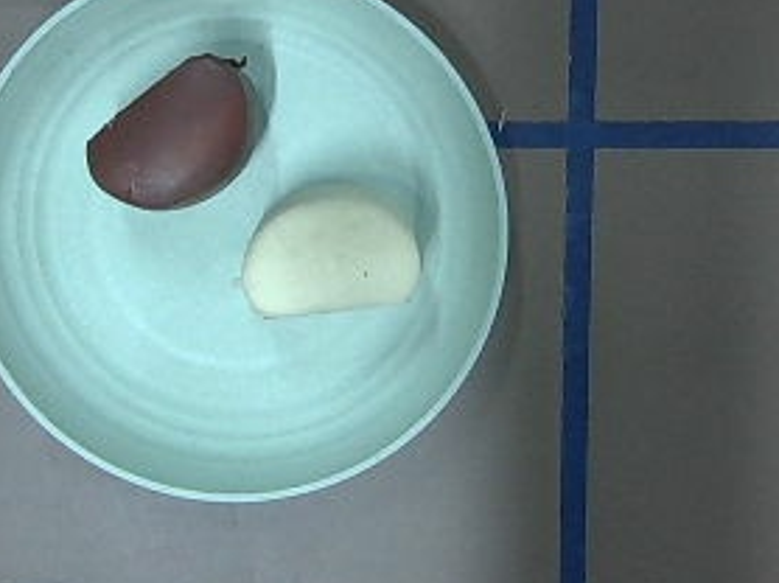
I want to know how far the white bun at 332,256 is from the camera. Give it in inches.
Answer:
About 17.7in
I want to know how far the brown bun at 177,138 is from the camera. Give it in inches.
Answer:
About 17.6in
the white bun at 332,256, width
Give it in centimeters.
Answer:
About 5.9cm
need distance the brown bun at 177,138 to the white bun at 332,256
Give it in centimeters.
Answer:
About 6.7cm
